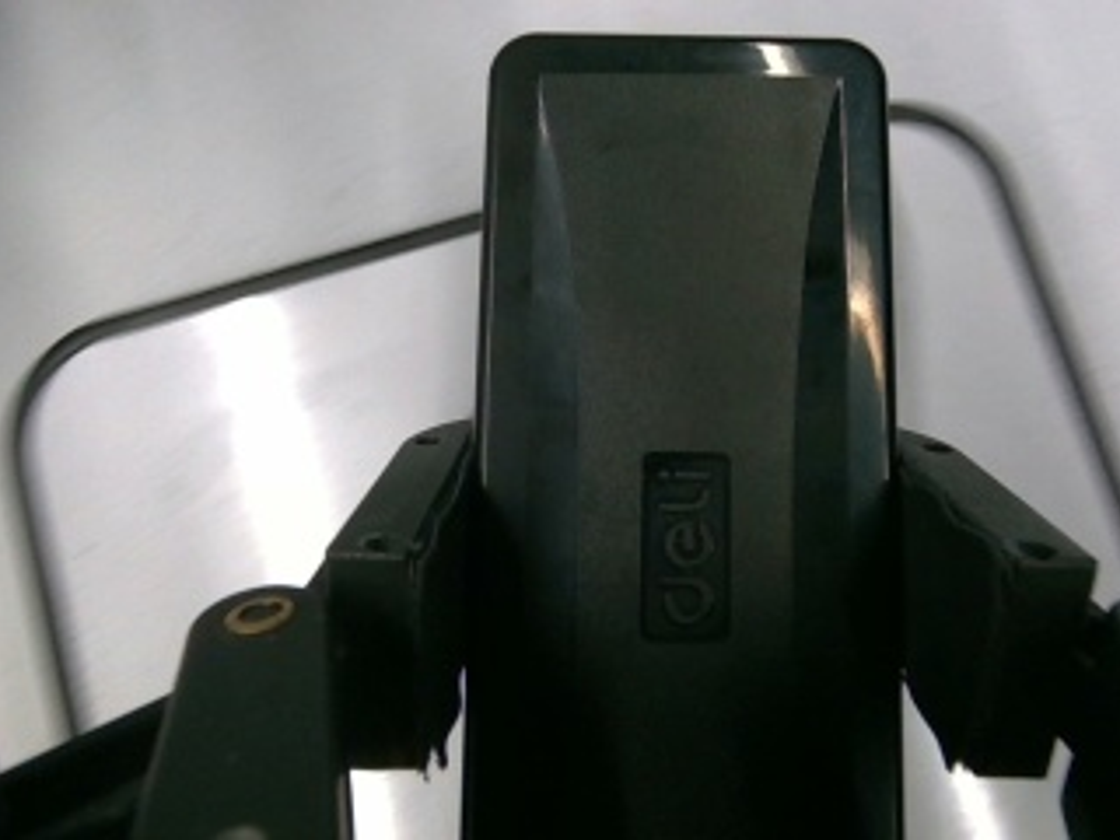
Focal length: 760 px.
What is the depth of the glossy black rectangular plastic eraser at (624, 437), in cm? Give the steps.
True size ~ 4.3 cm
Endpoints: (481, 437), (890, 437)
Apparent size = 890 - 481 = 409 px
Depth = focal length * true size / apparent size = 760 * 4.3 / 409 = 8.0 cm
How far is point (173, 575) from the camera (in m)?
0.116
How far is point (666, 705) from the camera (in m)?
0.076
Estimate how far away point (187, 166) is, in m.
0.127
